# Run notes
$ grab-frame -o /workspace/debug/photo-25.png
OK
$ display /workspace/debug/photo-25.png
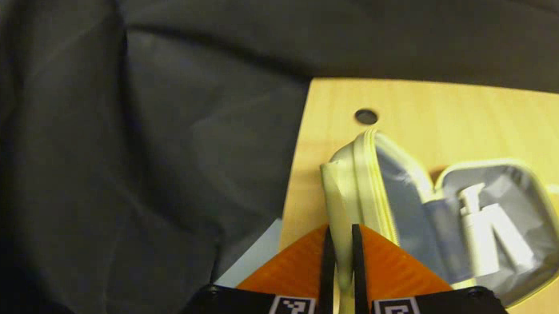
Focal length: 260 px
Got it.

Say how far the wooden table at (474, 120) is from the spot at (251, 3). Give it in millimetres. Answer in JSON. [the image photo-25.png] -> {"estimate_mm": 626}
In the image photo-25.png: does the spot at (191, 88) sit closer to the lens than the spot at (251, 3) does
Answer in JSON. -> {"estimate": false}
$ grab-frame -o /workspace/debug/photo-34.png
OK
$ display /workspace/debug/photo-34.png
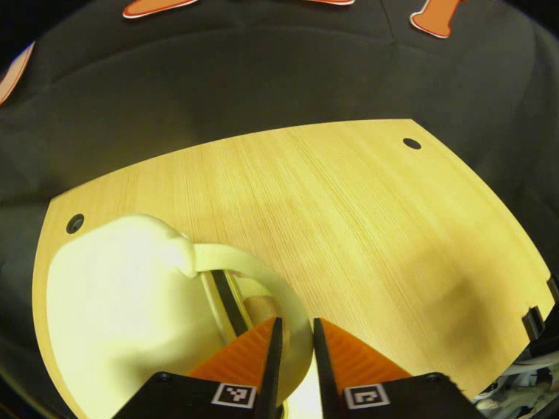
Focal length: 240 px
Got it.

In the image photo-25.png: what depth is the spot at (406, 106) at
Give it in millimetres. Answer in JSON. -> {"estimate_mm": 570}
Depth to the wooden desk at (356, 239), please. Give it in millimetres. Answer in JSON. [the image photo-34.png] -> {"estimate_mm": 382}
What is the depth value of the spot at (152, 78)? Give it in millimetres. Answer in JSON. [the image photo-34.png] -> {"estimate_mm": 338}
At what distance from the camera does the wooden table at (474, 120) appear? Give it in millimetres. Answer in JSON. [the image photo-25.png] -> {"estimate_mm": 502}
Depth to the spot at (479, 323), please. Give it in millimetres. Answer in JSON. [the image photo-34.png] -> {"estimate_mm": 257}
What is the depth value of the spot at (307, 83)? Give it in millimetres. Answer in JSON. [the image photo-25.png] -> {"estimate_mm": 670}
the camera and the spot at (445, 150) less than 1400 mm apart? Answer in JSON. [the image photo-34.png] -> {"estimate": true}
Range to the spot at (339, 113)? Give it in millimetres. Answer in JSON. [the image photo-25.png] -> {"estimate_mm": 600}
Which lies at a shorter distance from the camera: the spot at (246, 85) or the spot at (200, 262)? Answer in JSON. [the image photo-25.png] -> {"estimate": "spot at (246, 85)"}
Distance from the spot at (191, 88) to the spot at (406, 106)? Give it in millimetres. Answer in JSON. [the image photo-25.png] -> {"estimate_mm": 568}
